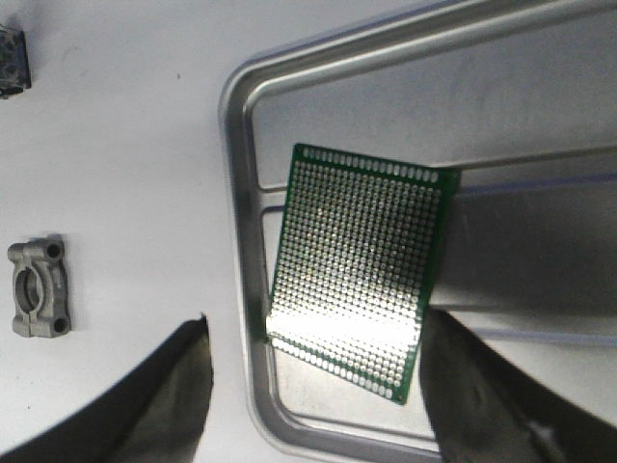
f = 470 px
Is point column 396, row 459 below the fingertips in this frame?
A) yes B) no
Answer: A
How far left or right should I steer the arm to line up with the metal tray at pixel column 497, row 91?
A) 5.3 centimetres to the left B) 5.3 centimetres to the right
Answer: B
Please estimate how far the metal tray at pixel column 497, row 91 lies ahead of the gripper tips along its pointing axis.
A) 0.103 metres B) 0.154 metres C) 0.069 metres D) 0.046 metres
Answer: D
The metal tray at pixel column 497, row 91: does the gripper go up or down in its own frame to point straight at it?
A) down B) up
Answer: B
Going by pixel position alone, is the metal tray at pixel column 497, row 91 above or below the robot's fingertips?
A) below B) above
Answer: B
